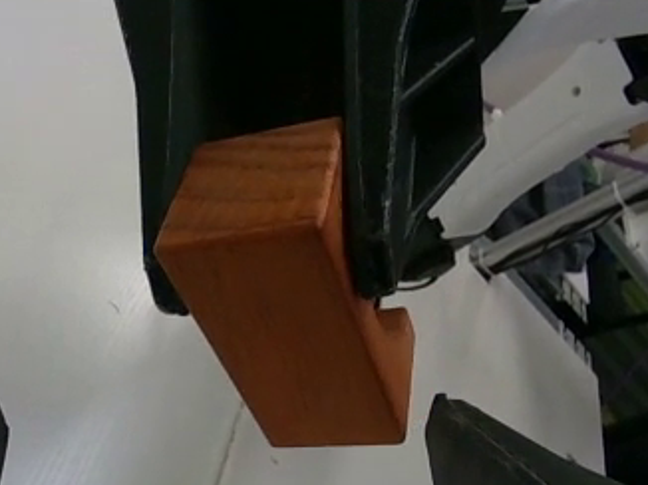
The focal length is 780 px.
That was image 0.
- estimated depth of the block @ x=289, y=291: 130 mm
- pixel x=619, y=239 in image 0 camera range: 1568 mm
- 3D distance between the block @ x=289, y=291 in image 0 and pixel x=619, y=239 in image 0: 1548 mm
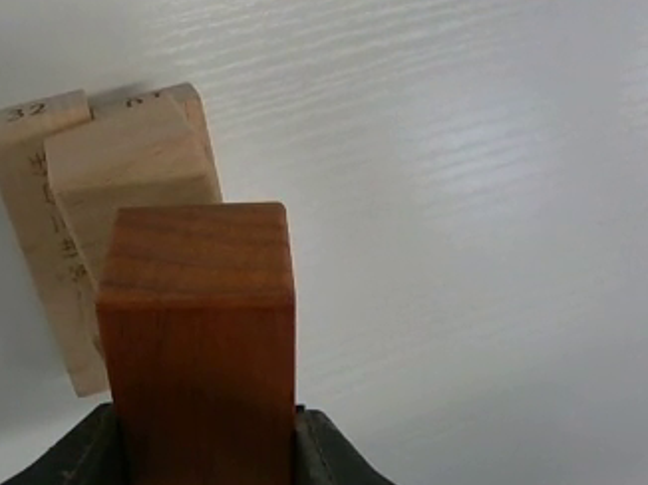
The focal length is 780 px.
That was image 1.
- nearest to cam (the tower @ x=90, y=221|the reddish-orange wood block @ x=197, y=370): The reddish-orange wood block
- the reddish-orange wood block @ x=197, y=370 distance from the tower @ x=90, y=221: 45 mm
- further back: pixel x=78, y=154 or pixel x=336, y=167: Pixel x=336, y=167
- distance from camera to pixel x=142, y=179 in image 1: 148 mm
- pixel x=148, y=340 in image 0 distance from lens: 561 mm
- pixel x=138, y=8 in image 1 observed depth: 177 mm
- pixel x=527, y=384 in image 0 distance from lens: 1020 mm
